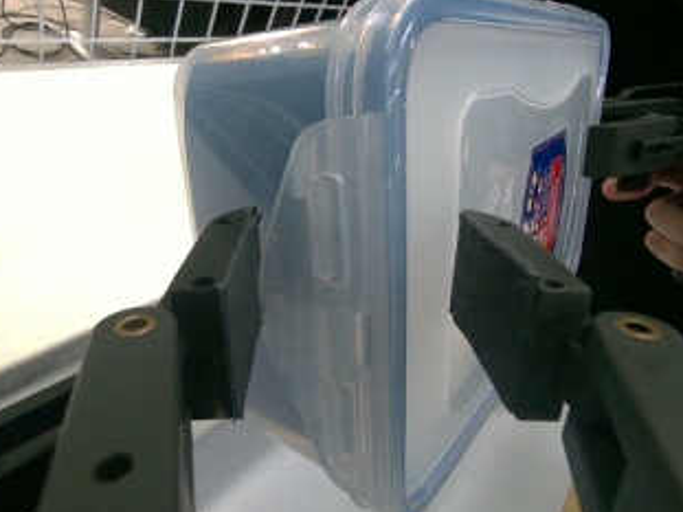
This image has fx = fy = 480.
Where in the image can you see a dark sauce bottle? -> No dark sauce bottle visible
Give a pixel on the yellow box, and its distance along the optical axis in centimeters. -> Not visible
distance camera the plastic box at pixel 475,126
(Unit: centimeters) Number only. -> 16.2
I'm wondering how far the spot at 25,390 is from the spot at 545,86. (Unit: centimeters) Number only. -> 34.4
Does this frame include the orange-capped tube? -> No
